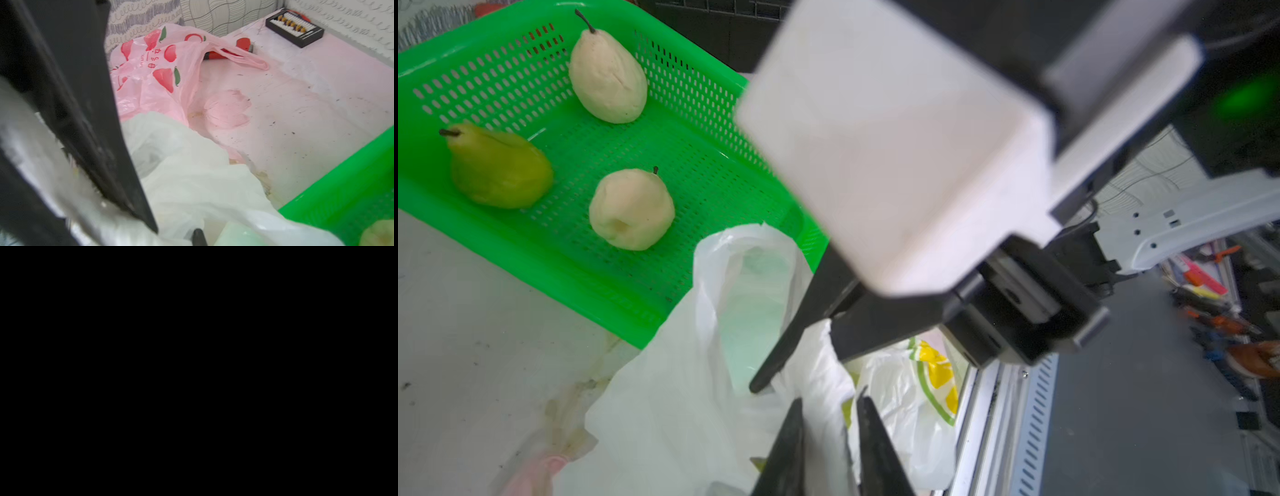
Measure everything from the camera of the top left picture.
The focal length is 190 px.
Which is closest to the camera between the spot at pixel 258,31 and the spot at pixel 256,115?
the spot at pixel 256,115
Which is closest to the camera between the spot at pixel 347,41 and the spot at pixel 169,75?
the spot at pixel 169,75
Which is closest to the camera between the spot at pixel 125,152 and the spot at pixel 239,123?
the spot at pixel 125,152
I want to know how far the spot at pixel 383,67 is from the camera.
about 0.417m
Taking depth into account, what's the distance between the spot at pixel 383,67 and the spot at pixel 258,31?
about 0.296m
